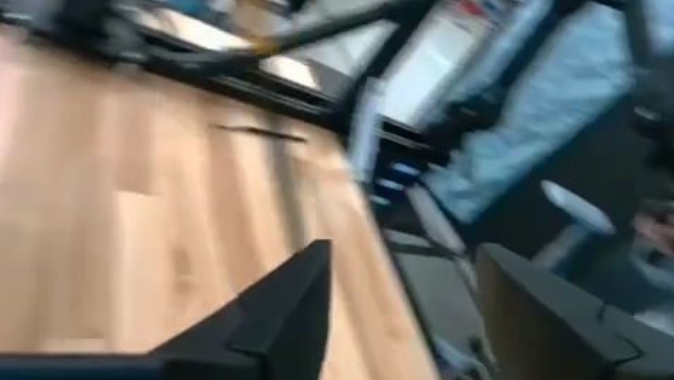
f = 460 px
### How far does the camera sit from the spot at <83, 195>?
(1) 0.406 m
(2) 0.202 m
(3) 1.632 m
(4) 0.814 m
(1) 0.406 m

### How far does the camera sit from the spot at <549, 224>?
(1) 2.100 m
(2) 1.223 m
(1) 2.100 m

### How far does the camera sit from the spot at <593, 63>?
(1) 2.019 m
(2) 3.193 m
(1) 2.019 m

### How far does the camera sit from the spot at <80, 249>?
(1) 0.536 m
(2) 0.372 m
(2) 0.372 m

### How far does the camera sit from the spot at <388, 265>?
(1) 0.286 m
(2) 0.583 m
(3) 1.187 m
(2) 0.583 m

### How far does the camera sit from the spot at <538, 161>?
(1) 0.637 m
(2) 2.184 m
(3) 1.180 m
(2) 2.184 m

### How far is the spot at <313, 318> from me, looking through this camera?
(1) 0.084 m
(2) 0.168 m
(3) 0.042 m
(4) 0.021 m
(1) 0.084 m

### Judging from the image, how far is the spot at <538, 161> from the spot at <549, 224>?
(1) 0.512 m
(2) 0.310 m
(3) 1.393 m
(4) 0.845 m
(2) 0.310 m

